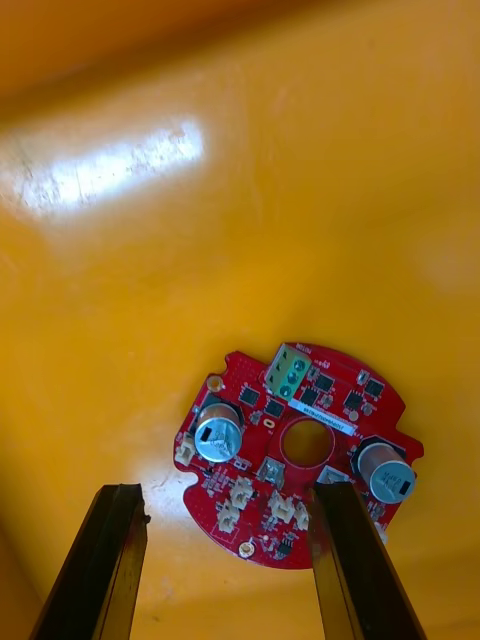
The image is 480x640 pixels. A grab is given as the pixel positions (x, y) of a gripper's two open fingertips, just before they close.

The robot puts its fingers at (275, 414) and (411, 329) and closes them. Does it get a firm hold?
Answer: No

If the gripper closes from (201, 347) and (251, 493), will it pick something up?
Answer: Yes

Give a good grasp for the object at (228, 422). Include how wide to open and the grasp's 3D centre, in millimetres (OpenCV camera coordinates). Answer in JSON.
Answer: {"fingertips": [[166, 425], [269, 424]], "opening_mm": 38, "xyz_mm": [-4, 42, 144]}

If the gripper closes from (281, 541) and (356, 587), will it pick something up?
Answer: No

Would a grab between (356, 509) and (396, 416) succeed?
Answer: Yes

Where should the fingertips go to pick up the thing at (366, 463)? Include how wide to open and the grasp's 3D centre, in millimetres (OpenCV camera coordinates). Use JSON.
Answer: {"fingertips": [[336, 494], [418, 432]], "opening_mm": 39, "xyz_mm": [56, 58, 148]}

